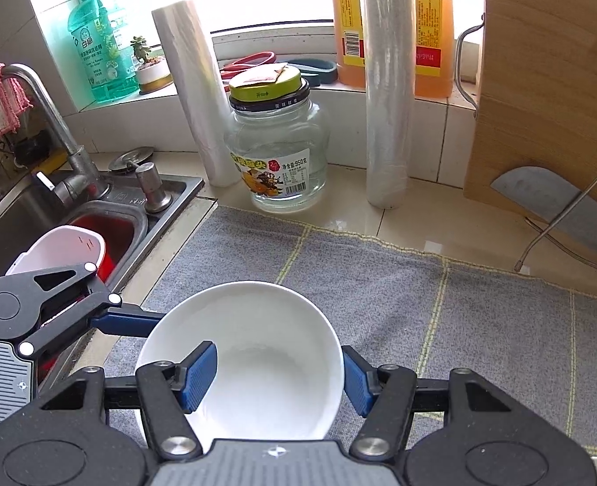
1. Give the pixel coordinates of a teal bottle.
column 104, row 46
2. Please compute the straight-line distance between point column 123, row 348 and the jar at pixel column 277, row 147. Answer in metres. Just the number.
0.246
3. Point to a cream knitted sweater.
Not visible.
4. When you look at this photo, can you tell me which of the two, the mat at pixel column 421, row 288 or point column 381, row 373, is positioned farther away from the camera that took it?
mat at pixel column 421, row 288
